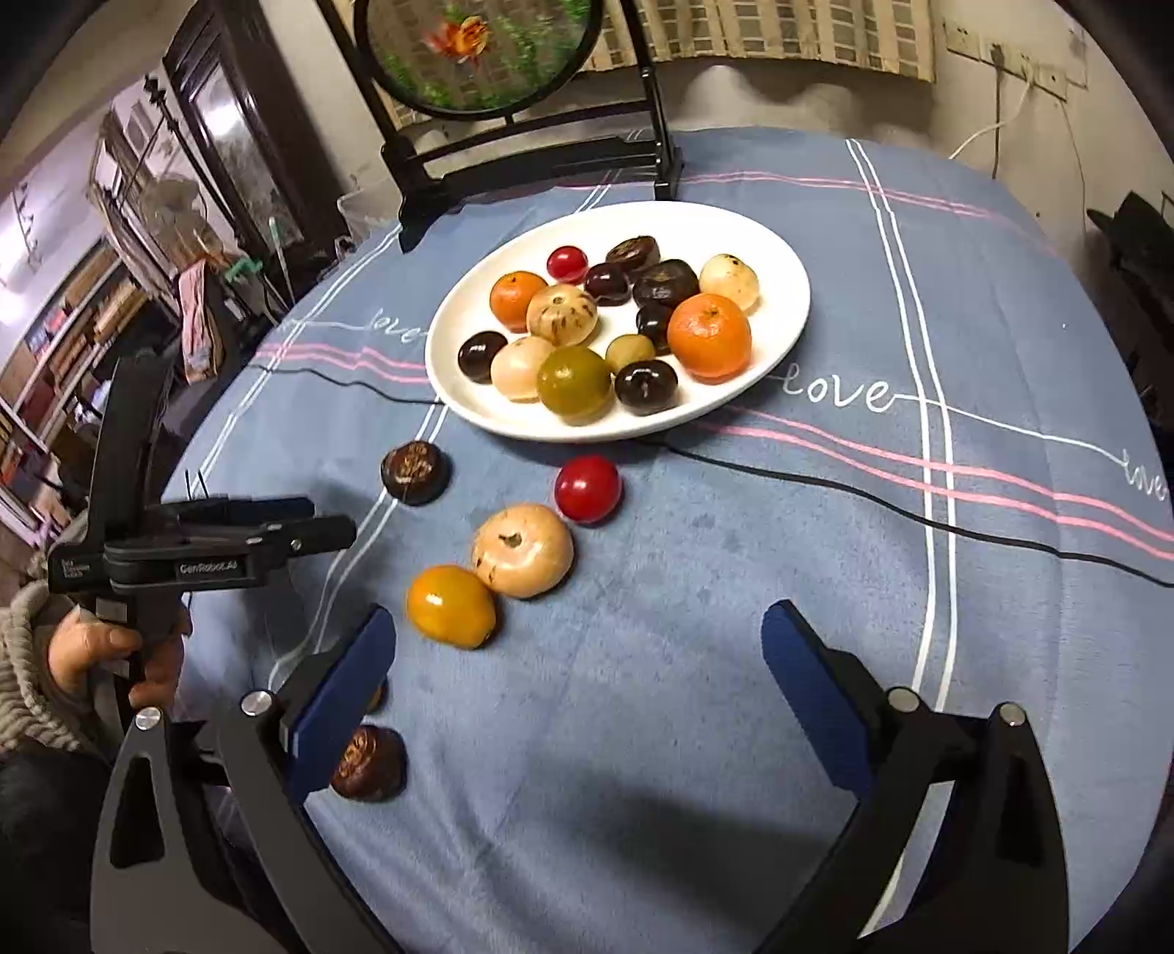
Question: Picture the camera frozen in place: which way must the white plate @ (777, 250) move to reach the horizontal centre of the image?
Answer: Left

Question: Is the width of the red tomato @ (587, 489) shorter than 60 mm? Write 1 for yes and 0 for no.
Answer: 1

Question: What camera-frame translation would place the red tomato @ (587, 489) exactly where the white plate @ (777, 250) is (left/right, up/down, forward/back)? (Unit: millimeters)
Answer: 130 mm right, then 159 mm up, then 51 mm forward

